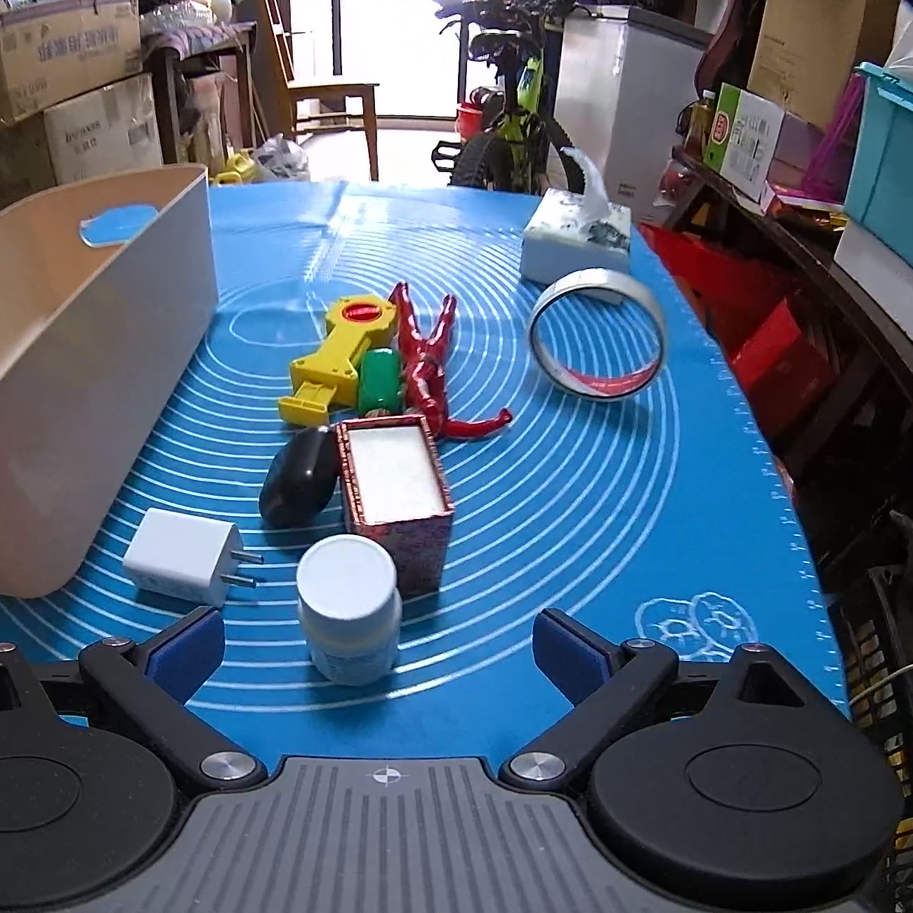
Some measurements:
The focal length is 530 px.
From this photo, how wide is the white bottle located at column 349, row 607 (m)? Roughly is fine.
~0.03 m.
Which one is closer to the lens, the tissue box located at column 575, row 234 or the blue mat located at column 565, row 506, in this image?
The blue mat.
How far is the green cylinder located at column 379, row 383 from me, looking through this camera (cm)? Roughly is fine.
~28 cm.
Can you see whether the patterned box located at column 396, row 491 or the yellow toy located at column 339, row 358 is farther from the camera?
The yellow toy.
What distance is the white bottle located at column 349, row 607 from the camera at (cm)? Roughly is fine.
~16 cm.
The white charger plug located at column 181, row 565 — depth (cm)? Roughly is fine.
~21 cm.
